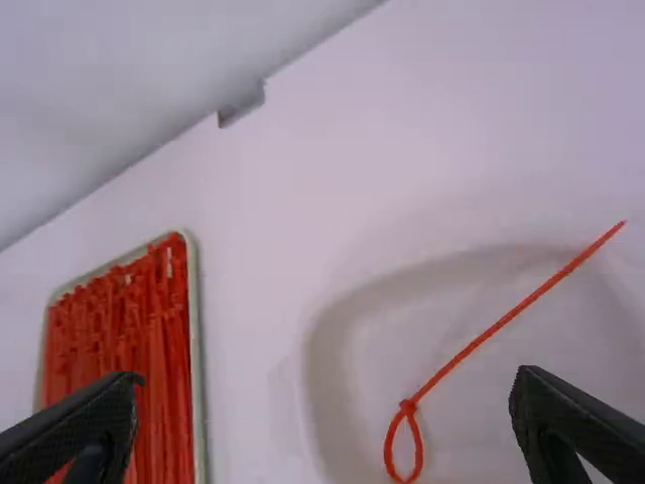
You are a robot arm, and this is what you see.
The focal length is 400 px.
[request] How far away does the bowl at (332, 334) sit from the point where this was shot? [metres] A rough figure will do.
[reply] Somewhere near 0.27 m.
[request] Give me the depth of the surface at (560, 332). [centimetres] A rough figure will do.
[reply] Maybe 22 cm.
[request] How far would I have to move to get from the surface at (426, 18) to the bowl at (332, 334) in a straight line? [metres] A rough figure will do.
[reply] The distance is about 0.28 m.
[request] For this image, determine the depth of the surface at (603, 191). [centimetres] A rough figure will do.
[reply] Somewhere near 23 cm.
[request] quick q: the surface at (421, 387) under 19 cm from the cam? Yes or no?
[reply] no
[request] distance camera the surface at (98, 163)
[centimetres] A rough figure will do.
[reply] Depth: 53 cm.
